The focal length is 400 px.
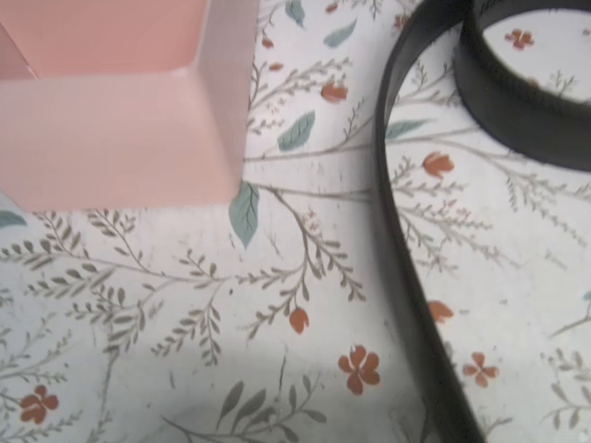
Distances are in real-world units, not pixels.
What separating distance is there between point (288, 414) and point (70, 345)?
9.7cm

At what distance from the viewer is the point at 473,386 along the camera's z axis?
142 millimetres

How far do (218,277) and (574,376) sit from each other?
0.147m

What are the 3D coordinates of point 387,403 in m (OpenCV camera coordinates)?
(0.034, 0.064, 0.142)

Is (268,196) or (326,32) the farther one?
(326,32)

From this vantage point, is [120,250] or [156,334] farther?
[120,250]

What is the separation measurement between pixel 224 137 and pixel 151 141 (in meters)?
0.029

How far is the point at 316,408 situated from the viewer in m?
0.144

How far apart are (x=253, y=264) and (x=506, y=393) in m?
0.113

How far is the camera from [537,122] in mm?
183

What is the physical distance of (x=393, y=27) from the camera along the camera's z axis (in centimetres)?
26.6

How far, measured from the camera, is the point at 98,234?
20.1 cm

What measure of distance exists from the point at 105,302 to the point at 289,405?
9.4 cm

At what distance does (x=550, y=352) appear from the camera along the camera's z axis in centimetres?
14.6

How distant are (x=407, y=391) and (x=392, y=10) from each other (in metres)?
0.230

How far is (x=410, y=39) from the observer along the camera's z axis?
224 millimetres

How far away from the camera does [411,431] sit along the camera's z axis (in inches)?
5.35

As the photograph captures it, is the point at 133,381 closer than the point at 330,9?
Yes

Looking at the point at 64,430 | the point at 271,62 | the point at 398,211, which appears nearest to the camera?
the point at 64,430

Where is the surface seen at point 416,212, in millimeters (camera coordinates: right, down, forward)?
(57, -3, 188)

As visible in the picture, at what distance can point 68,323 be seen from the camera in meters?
0.175

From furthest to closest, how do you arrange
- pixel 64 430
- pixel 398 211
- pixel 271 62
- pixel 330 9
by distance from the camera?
pixel 330 9
pixel 271 62
pixel 398 211
pixel 64 430

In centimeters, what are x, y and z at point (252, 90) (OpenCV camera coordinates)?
(-2.5, -7.0, 24.7)
